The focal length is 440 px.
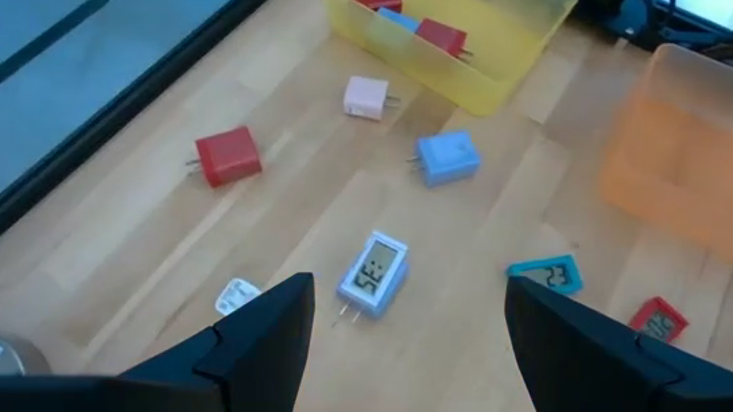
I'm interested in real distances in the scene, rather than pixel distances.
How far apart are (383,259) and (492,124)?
0.738 feet

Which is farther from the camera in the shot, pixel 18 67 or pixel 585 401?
pixel 18 67

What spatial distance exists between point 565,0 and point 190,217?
0.490 meters

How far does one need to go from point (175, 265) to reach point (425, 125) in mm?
300

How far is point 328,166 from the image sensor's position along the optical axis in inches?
18.41

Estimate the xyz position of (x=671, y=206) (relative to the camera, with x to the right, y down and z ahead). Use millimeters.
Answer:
(300, 1, 425)

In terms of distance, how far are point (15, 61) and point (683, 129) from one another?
1.998m

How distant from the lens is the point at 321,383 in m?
0.372

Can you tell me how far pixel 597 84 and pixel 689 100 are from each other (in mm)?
104

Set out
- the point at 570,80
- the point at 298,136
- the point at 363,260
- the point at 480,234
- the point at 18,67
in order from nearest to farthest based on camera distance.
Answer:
the point at 363,260
the point at 480,234
the point at 298,136
the point at 570,80
the point at 18,67

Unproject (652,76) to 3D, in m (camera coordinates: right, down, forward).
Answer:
(0.334, -0.151, 0.506)

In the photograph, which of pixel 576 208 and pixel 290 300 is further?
pixel 576 208

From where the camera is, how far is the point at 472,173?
0.459 metres

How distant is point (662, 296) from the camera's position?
1.378 feet

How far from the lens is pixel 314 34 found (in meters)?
0.550

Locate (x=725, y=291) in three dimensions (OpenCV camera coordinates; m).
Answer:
(0.357, 0.085, 0.425)

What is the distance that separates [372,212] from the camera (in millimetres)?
446

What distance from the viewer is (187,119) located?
0.485 meters

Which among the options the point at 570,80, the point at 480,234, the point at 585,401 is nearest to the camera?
the point at 585,401

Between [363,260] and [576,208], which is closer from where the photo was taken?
[363,260]

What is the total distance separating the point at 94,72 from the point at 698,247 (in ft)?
5.920

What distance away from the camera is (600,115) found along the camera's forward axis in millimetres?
515

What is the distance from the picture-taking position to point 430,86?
516mm
